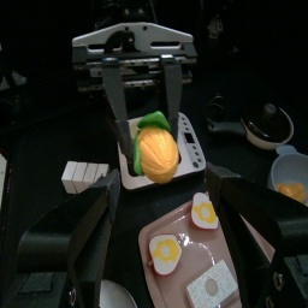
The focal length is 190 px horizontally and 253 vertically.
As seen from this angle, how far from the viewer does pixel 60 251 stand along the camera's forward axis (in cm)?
7.0

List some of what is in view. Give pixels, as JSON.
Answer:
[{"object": "yellow-filled bowl", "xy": [289, 182]}, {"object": "black pan", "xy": [265, 127]}, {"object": "pink tray", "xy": [225, 247]}, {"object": "held corn", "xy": [157, 148]}]

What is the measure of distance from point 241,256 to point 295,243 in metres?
0.038

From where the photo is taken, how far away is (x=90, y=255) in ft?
0.351

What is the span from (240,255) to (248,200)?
0.097 ft

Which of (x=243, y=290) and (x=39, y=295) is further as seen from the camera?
(x=243, y=290)

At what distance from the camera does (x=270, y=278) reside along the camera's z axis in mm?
80

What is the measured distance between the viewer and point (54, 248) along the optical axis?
0.070 meters

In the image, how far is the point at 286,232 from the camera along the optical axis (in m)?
0.072

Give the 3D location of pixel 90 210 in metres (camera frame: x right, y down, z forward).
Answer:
(-0.031, 0.021, 0.091)

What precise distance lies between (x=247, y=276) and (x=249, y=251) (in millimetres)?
11

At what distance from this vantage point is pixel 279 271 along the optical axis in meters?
0.073

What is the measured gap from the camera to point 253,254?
105 millimetres

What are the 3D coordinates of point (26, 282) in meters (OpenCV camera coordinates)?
(-0.047, 0.036, 0.069)

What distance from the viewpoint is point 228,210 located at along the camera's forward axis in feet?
0.393

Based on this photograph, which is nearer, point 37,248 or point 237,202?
point 37,248

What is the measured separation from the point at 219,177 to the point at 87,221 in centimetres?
8.1
